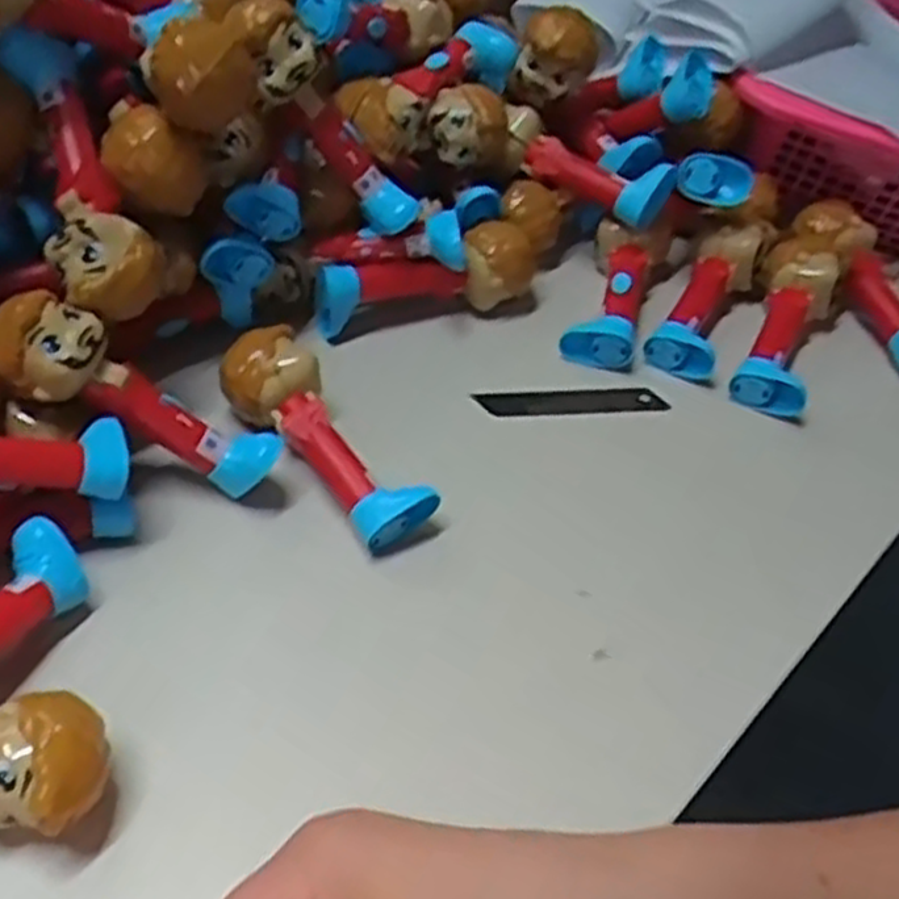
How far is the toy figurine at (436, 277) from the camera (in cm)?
53.7
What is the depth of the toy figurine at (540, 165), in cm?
55.8
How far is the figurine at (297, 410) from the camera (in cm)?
45.3
